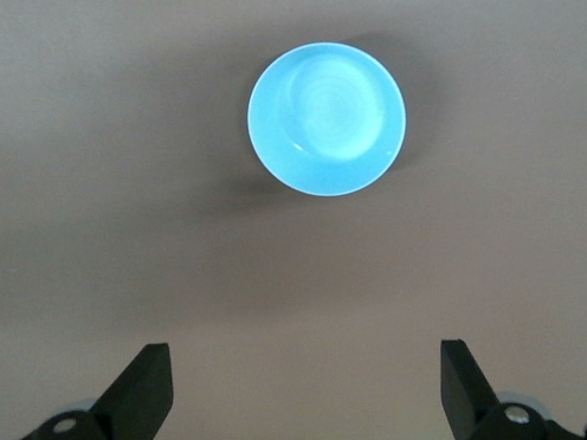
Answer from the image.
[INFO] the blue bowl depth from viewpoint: 388 mm
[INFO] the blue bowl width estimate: 122 mm
